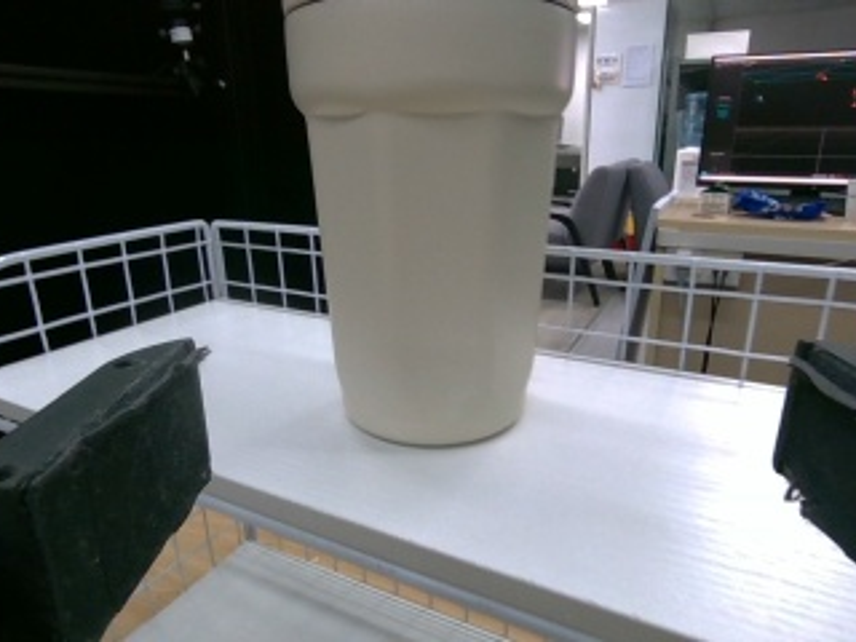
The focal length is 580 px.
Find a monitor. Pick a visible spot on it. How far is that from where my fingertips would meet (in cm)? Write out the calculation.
Where the fingertips would meet: at (486, 354), depth ≈ 11.2 cm
Monitor: at (843, 113), depth ≈ 155.2 cm
Forward = object depth - fingertip depth = 155.2 - 11.2 = 144.0 cm
Right of the fingertips ≈ 107.7 cm
Down from the fingertips ≈ -56.3 cm
Distance = √(forward² + right² + down²) = √(144.0² + 107.7² + (-56.3)²) = 188.4 cm
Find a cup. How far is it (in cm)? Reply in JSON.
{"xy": [432, 228], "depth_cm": 16.7}
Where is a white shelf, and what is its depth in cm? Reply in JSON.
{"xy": [678, 514], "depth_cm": 16.2}
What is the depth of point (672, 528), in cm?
15.7
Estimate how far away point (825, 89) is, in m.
1.553
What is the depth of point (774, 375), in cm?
139.8
